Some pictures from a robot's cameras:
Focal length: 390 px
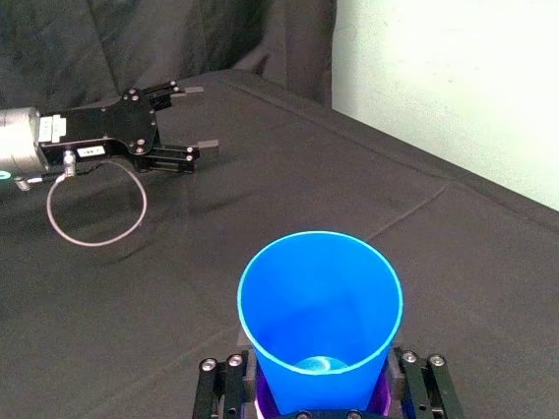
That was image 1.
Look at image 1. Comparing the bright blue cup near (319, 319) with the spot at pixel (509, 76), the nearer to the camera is the bright blue cup near (319, 319).
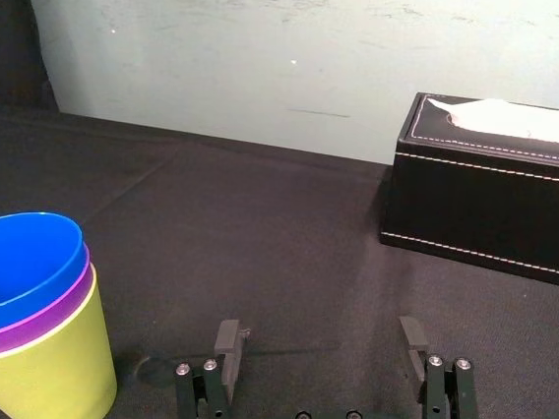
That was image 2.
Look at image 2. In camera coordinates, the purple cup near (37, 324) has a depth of 14.8 cm.
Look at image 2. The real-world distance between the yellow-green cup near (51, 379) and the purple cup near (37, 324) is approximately 3.4 cm.
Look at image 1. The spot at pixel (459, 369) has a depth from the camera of 27.7 cm.
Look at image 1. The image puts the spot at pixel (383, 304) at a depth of 16.2 cm.
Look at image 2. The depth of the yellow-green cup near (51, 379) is 16.6 cm.
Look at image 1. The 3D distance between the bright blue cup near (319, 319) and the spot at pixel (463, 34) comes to 69.2 cm.
